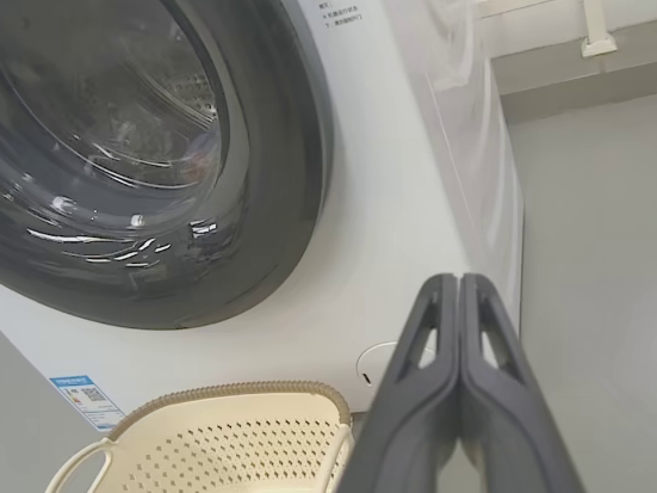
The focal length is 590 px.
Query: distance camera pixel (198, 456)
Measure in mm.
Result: approximately 726 millimetres
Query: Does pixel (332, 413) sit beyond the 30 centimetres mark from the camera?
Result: yes
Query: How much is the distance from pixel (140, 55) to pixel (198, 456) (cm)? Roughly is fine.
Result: approximately 45 centimetres
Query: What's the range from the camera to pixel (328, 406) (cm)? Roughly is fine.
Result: approximately 61 centimetres
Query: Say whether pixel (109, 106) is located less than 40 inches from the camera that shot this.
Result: yes
